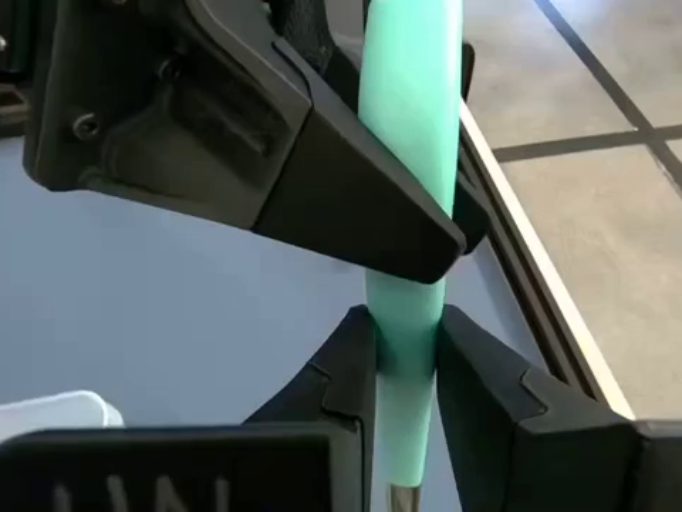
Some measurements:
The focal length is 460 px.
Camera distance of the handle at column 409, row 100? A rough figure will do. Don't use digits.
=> nine centimetres
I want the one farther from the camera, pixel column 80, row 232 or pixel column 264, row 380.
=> pixel column 80, row 232
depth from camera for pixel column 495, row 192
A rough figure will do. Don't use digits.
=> forty centimetres
